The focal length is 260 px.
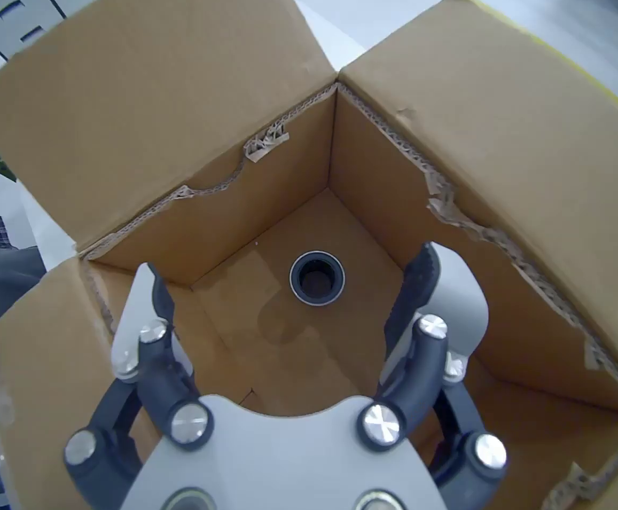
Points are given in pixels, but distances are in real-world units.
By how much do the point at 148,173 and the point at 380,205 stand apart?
0.648 ft

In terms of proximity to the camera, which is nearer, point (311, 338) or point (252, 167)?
point (252, 167)

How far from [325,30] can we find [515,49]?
1.145 ft

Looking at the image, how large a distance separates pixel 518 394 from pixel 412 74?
28.3cm

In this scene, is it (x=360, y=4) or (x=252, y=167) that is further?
(x=360, y=4)

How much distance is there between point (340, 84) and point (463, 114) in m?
0.089

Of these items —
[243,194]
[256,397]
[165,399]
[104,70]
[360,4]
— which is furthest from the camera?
[360,4]

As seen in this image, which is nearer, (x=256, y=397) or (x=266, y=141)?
(x=266, y=141)

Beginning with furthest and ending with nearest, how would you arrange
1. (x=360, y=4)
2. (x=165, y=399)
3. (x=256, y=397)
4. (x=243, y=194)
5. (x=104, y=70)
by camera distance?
(x=360, y=4) → (x=256, y=397) → (x=243, y=194) → (x=104, y=70) → (x=165, y=399)

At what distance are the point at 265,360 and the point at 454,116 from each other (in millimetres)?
280

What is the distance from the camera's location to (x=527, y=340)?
18.4cm

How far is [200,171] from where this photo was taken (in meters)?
0.173

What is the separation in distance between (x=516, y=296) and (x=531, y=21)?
81.09 inches

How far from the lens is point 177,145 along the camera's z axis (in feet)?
0.540

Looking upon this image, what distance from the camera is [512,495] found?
14.8 centimetres

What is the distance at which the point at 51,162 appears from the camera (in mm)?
144

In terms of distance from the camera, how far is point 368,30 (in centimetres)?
121.2

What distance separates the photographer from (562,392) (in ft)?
0.599

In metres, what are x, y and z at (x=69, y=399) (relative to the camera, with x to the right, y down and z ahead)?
(-0.141, 0.086, 0.135)

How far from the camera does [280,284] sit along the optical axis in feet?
0.987

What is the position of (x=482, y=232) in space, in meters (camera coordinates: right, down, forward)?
(0.108, -0.014, 0.160)

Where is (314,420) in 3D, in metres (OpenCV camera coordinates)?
(0.001, 0.039, 0.059)

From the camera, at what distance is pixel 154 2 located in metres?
0.141
